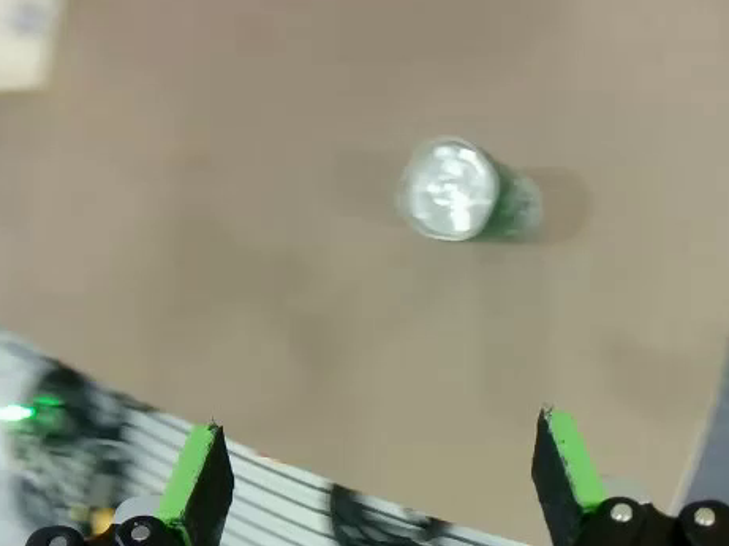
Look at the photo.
Q1. Check whether the distance from the camera to point 209,488 is below 50 millimeters.
A1. No

Q2. What's the distance between point 478,75 and point 10,309 (mm)?
A2. 691 millimeters

Q3. Which of these is closer to the viewer: point 86,301 or point 324,250?
A3. Point 324,250

